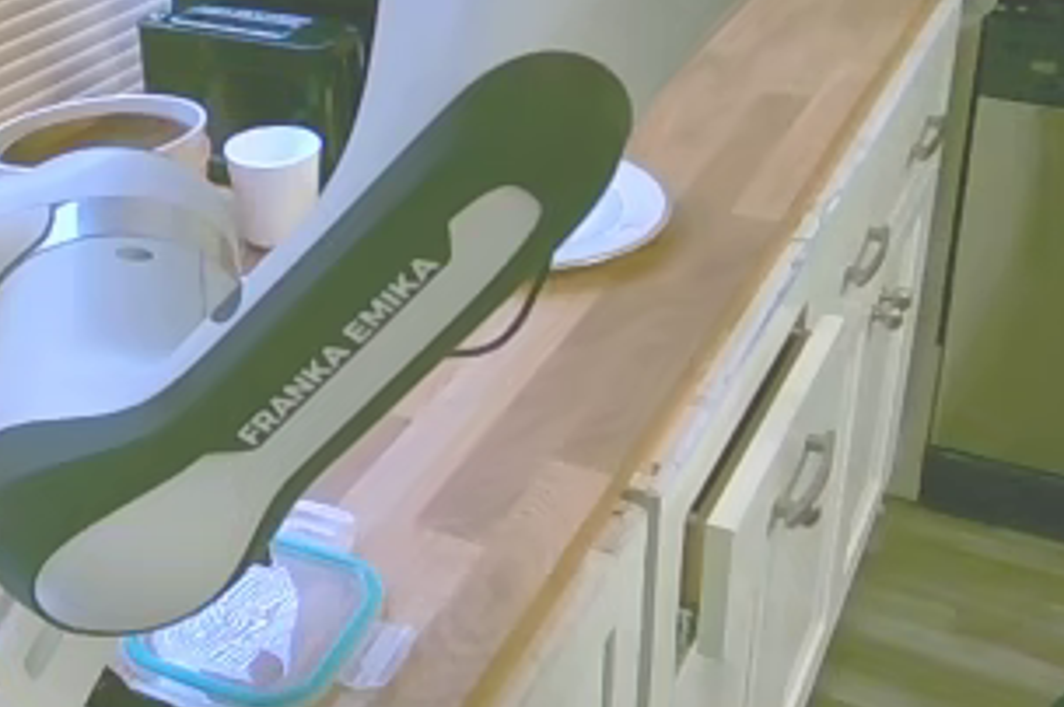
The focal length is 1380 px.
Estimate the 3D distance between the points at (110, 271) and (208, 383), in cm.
8.3
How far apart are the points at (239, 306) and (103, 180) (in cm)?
11.6
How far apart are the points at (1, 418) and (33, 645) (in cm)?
19.1
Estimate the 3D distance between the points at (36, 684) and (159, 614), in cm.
18.3
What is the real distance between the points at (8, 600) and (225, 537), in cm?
18.8
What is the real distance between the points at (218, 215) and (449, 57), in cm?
16.7
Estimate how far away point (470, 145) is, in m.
0.368
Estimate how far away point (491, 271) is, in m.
0.395
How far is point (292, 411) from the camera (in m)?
0.408
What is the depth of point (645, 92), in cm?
39.6
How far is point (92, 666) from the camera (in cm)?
62.7
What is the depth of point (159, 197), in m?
0.498
